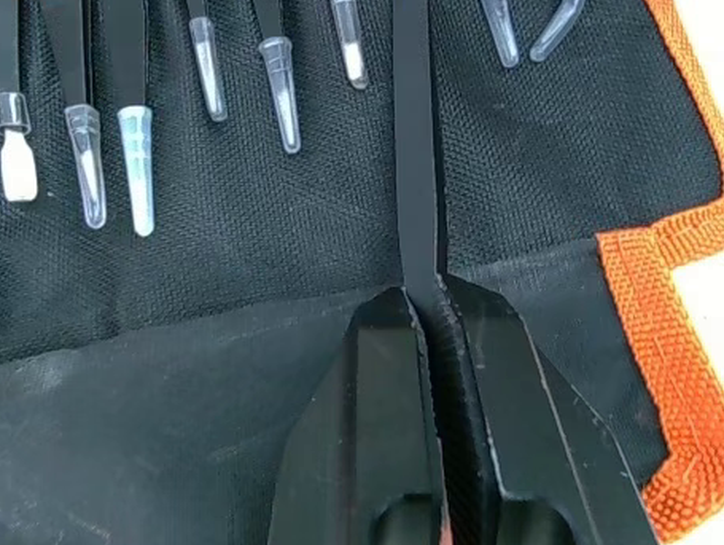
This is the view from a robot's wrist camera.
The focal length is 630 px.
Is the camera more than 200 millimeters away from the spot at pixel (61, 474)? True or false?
False.
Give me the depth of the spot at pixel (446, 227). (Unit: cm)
About 11.8 centimeters from the camera.
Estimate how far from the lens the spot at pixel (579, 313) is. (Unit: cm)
The camera is 11.6 centimeters from the spot at pixel (579, 313).
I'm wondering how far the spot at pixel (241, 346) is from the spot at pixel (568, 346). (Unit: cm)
Close to 5.9 centimeters.
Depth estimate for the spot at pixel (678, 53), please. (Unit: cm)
Its depth is about 13.5 centimeters.
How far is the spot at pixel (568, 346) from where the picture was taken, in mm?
I'd estimate 111 millimeters.
